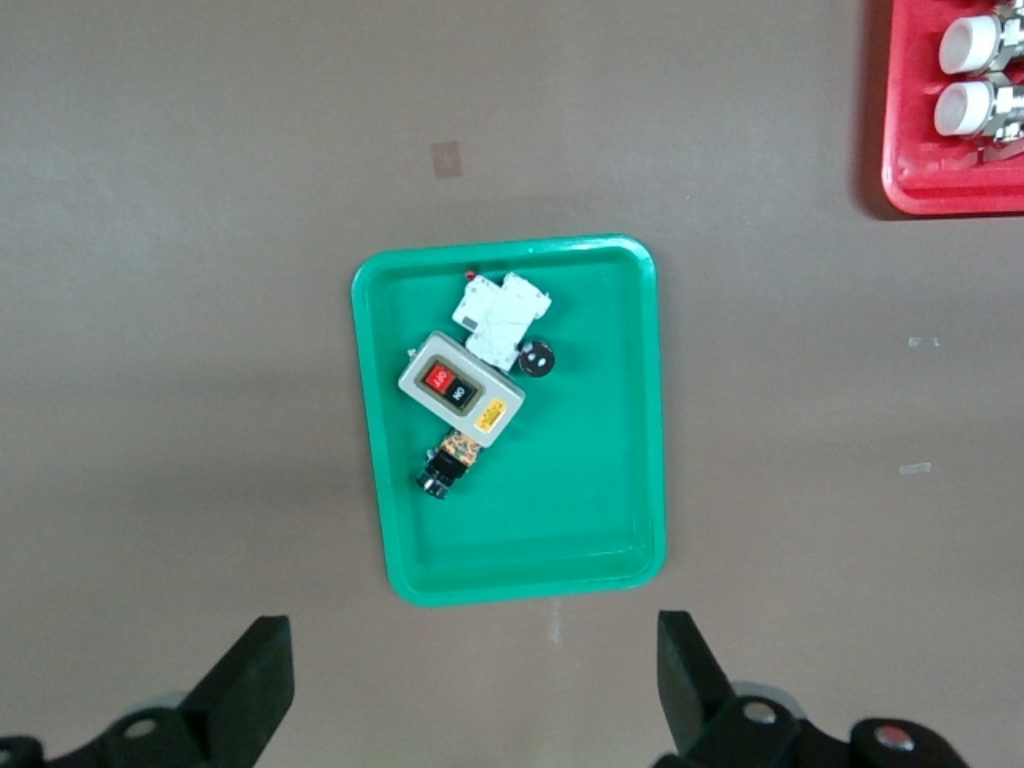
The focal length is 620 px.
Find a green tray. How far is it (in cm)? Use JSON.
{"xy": [556, 512], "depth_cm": 60.5}
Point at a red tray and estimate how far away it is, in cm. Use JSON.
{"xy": [936, 175], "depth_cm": 55.3}
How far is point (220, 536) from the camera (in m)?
0.599
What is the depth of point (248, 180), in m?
0.533
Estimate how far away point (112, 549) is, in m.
0.597
